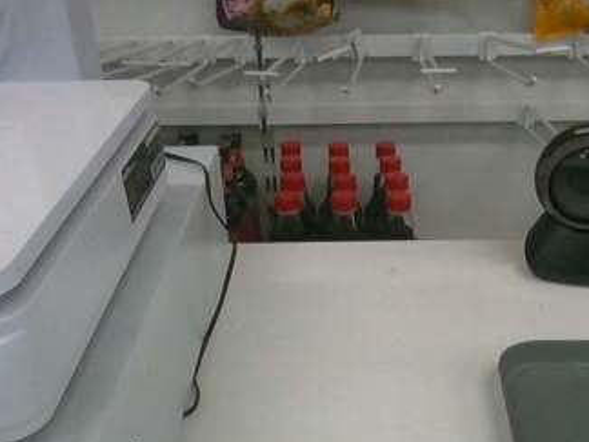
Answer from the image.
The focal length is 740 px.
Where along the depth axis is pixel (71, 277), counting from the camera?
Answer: Depth: 33.1 centimeters.
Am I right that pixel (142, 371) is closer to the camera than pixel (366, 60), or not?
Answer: yes
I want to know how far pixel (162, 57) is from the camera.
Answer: 107.8 centimeters or so.
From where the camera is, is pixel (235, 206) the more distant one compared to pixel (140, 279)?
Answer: yes
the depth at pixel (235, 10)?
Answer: Around 102.2 centimeters.
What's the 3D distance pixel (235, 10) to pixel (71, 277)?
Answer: Just about 75.4 centimeters.
